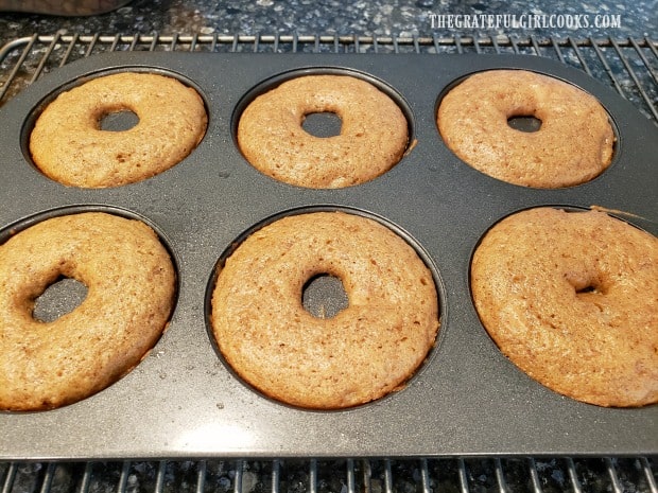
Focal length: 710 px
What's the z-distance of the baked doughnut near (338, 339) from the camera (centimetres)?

24.9

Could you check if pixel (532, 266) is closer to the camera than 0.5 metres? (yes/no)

Yes

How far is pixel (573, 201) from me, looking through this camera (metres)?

0.292

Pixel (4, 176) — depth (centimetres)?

29.3

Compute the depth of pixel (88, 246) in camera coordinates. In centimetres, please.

27.0

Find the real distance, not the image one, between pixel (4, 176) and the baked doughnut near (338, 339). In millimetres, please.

156

